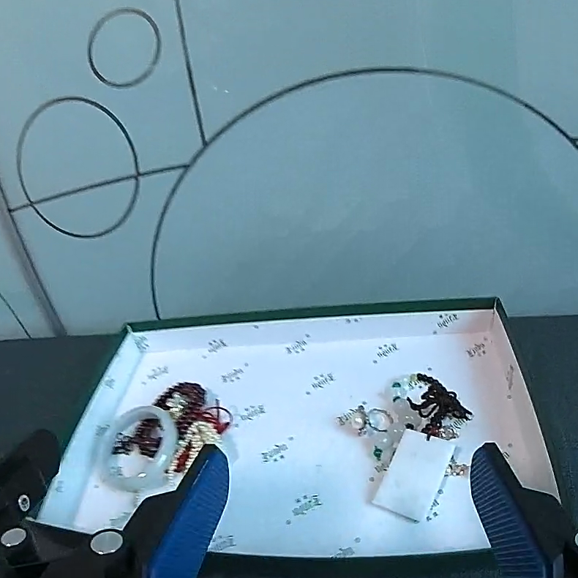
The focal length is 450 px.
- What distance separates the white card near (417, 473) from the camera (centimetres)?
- I'd say 26.6 centimetres.
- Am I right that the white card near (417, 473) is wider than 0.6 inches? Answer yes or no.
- Yes.
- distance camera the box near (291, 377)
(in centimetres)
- Depth: 35.5 centimetres.
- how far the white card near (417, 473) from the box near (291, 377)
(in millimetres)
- Around 136 millimetres, point to point.
